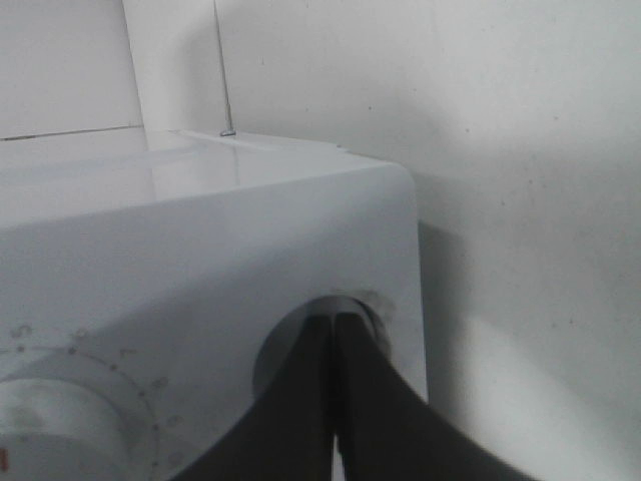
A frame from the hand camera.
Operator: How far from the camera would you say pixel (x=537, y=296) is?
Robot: 11.4 cm.
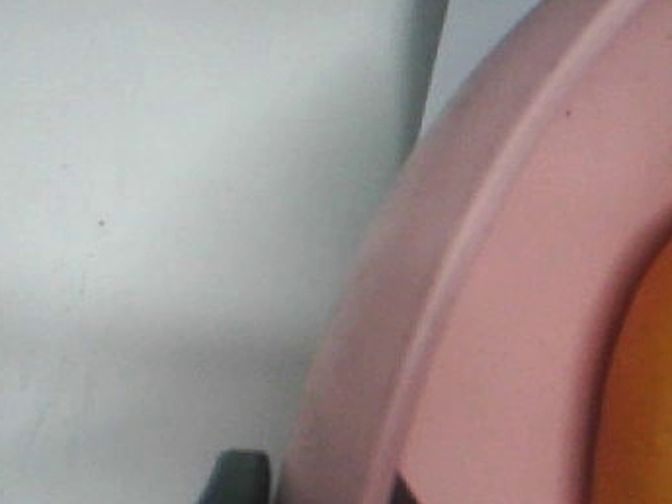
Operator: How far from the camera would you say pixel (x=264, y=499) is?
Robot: 10.1 cm.
